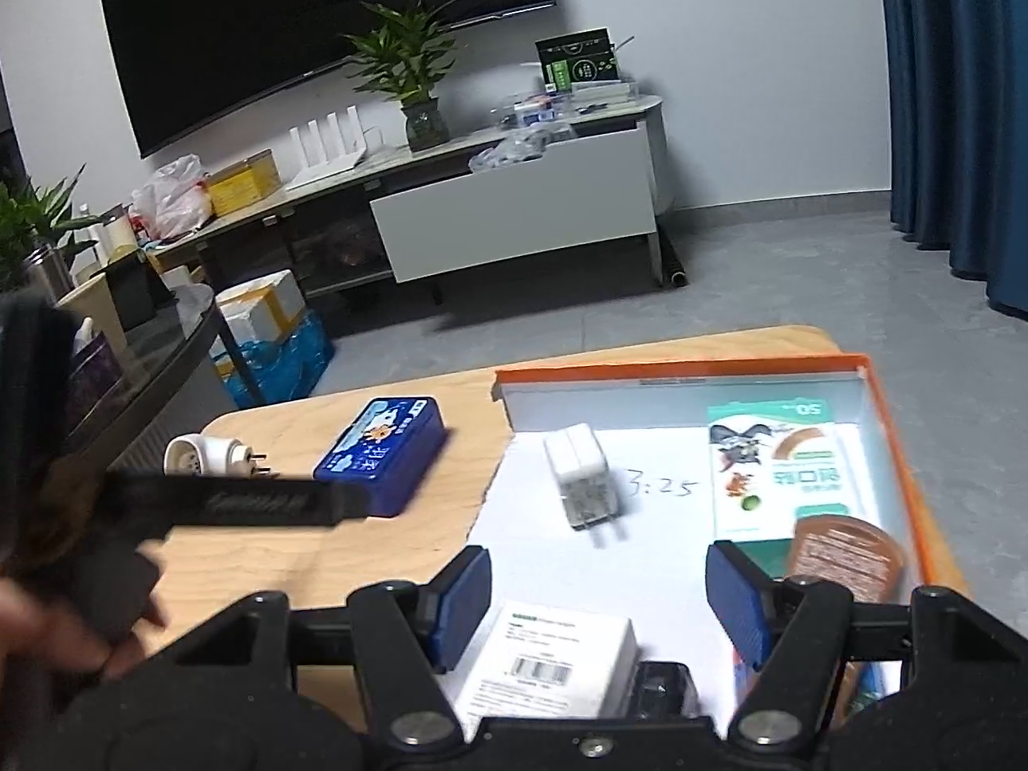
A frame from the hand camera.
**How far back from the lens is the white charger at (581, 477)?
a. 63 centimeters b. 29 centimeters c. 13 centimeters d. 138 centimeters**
b.

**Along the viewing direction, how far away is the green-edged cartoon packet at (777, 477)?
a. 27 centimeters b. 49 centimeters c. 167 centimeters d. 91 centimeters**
a.

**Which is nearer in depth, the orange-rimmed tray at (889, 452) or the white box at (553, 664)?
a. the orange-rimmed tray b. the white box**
b.

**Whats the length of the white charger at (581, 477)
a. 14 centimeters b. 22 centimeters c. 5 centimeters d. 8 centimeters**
c.

